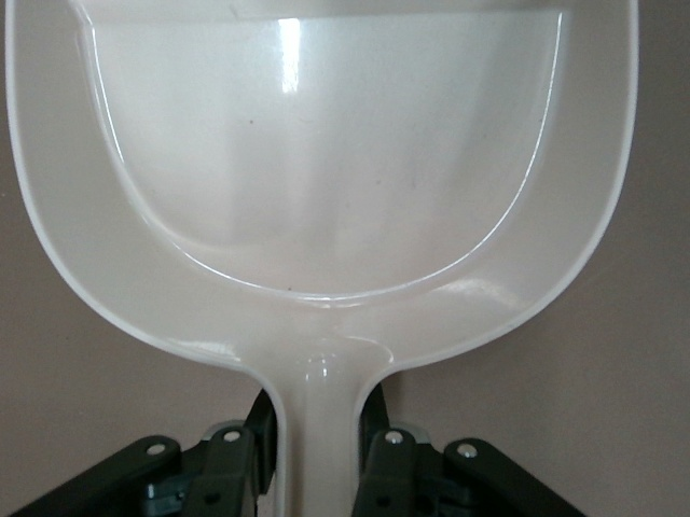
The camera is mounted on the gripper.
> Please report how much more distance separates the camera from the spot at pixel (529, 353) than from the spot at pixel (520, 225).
3.0 centimeters.
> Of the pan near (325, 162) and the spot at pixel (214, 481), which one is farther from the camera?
The pan near (325, 162).
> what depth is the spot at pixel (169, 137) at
18.2 centimeters.
